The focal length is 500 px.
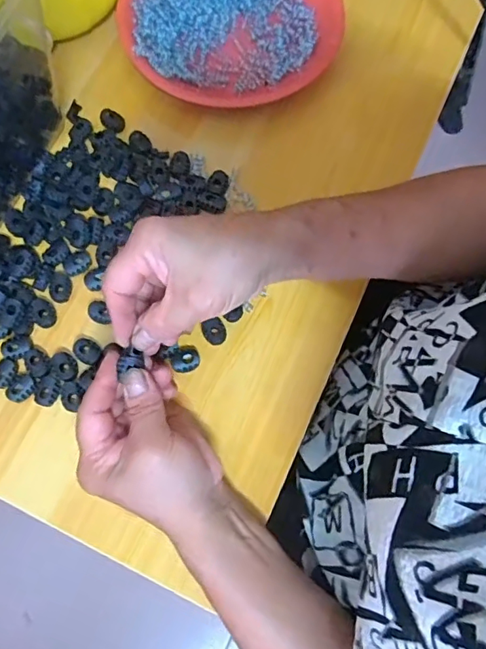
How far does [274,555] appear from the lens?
0.319m

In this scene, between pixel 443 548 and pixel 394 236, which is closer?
pixel 443 548

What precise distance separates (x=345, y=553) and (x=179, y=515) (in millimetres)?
123

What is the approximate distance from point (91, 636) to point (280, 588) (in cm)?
65.0

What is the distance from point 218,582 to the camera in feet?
0.974

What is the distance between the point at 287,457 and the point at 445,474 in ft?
0.509

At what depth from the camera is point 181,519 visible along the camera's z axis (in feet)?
0.959

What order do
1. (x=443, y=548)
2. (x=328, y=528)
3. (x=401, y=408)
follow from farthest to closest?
1. (x=328, y=528)
2. (x=401, y=408)
3. (x=443, y=548)

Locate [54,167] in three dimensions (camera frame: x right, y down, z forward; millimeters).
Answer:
(-159, -131, 410)

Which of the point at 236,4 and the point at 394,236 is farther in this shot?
the point at 236,4

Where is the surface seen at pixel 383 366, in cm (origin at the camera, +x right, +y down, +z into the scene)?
(8.5, 2.6, 31.1)

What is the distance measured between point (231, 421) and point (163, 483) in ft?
0.316

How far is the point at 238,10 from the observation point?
46.2 cm

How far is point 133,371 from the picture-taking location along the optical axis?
0.308 m

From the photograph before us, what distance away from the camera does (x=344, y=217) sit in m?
0.300

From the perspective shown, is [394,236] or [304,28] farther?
[304,28]

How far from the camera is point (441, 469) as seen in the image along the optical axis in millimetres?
236

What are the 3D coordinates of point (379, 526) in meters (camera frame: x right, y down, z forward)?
(0.066, 0.100, 0.250)

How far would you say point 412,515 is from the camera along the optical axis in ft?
0.775

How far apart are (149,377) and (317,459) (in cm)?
15.0

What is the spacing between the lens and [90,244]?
396 millimetres

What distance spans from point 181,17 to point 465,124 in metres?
0.766

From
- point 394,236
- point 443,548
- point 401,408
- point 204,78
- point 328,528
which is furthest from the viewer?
point 204,78
